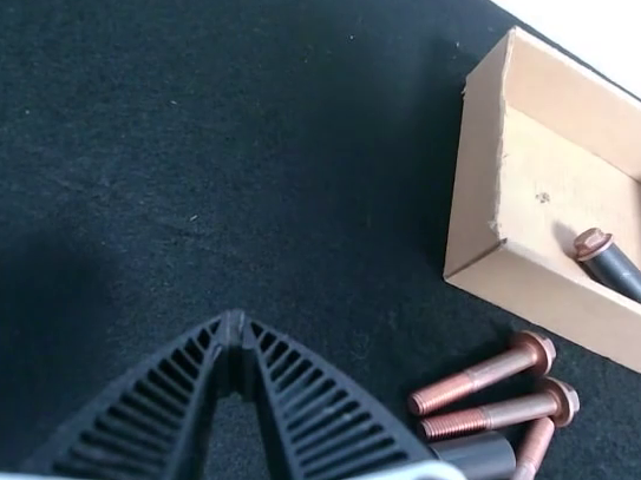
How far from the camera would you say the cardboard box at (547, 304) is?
The cardboard box at (547, 304) sits about 23.8 centimeters away.
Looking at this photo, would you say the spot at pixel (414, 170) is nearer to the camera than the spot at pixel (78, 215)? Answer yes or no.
No
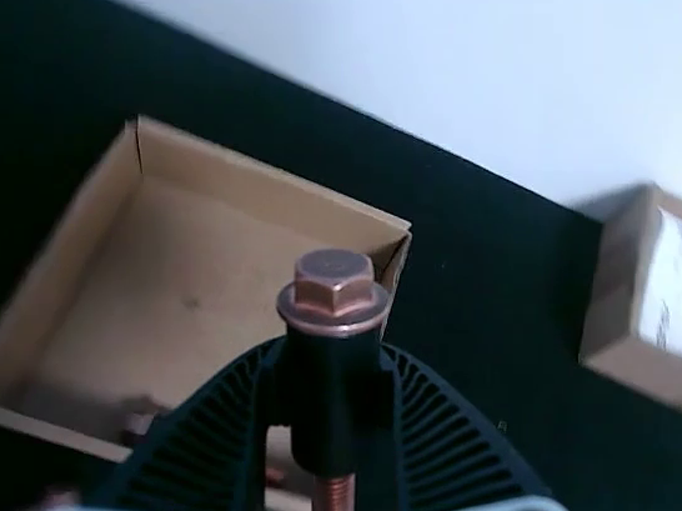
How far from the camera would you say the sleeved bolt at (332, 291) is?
The sleeved bolt at (332, 291) sits about 10.7 centimeters away.
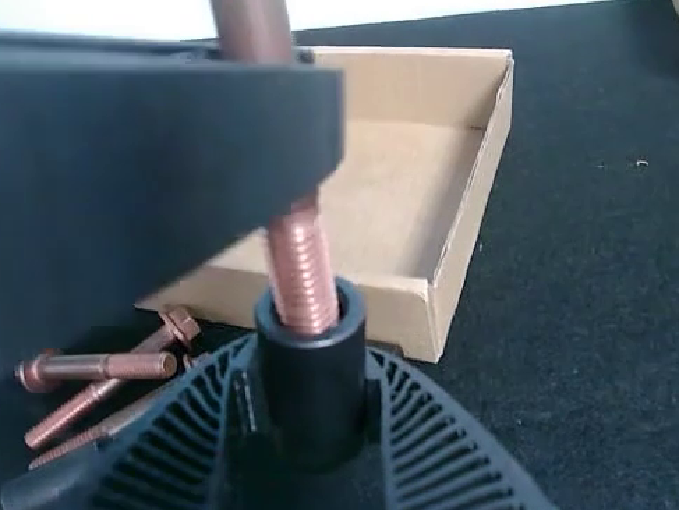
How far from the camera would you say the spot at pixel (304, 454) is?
The spot at pixel (304, 454) sits about 12.3 centimeters away.
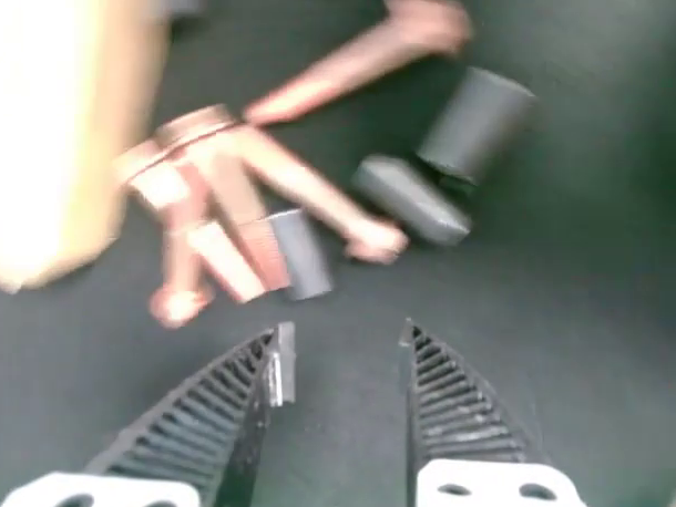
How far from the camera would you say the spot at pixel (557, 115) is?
The spot at pixel (557, 115) sits about 17.0 centimeters away.
